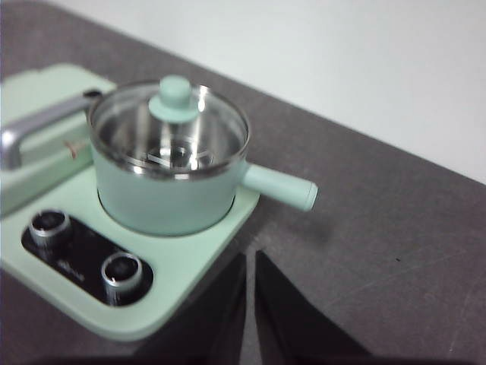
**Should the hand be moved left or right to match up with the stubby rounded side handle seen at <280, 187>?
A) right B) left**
A

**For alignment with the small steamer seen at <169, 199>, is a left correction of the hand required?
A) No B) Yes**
B

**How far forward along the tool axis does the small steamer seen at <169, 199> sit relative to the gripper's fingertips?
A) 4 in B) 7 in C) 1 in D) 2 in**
B

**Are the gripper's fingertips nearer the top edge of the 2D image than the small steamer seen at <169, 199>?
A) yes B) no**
B

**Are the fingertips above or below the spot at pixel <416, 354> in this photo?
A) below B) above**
B

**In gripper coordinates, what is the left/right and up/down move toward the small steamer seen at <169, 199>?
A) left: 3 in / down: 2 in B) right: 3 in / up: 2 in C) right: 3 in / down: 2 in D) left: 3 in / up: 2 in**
A

